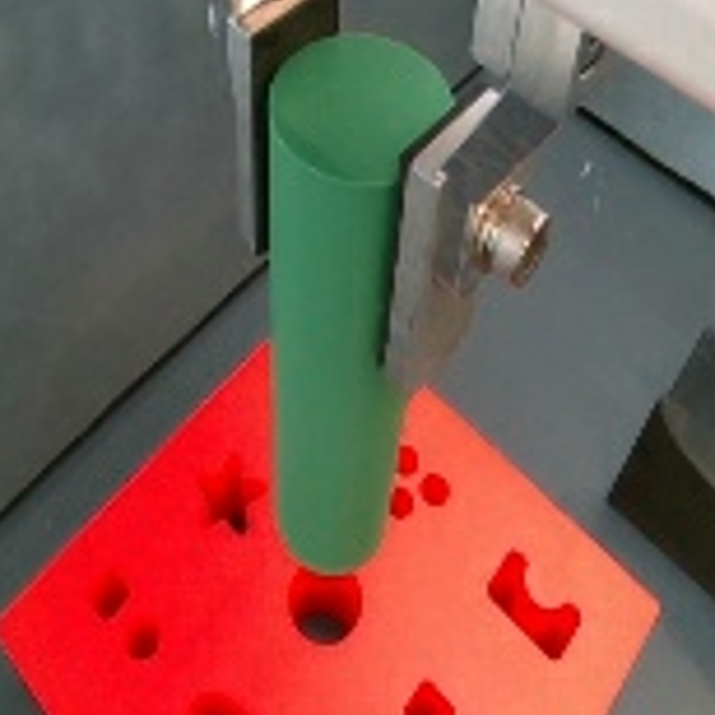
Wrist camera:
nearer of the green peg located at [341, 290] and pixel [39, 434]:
the green peg located at [341, 290]
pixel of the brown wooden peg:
no brown wooden peg visible
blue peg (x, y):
not found
